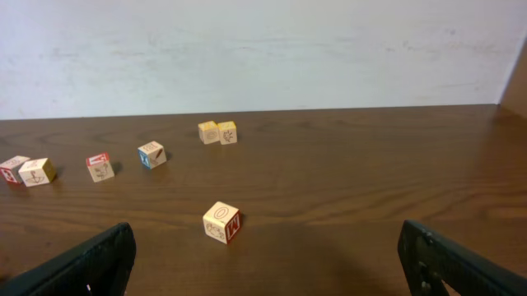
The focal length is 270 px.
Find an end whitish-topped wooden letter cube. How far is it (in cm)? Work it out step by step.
Position in the image: (37, 173)
Edge pixels: (35, 159), (39, 184)
Apparent size = √((39 − 35)² + (184 − 159)²) = 25 px
True size ≈ 3.8 cm
Distance from the camera = focal length × true size / apparent size = 270 × 3.8 / 25 = 41.0 cm
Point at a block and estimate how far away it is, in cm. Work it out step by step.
Position in the image: (222, 218)
Edge pixels: (214, 238), (230, 205)
Apparent size = √((230 − 214)² + (238 − 205)²) = 37 px
True size ≈ 4.0 cm
Distance from the camera = focal length × true size / apparent size = 270 × 4.0 / 37 = 29.2 cm
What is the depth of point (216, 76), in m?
0.56
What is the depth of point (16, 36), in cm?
52.0
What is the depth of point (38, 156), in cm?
46.6
